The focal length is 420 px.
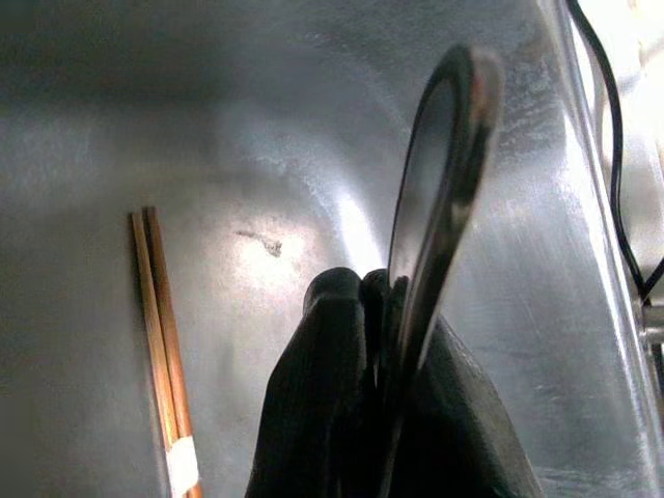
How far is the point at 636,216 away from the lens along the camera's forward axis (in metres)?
0.31

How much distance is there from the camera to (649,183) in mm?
307

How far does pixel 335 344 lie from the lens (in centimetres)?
6.7

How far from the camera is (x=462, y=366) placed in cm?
6.5

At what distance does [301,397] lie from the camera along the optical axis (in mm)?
61

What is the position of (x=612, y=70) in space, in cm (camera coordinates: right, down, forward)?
(20.5, -12.8, 30.2)

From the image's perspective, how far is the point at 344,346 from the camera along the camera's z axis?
0.07 metres

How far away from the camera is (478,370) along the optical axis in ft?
0.23

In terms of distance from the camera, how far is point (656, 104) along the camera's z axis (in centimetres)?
30.0

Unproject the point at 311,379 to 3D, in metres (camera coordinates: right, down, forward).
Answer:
(-0.003, 0.020, 0.063)

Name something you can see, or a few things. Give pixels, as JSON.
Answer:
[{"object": "shiny metal spoon", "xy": [441, 176]}]
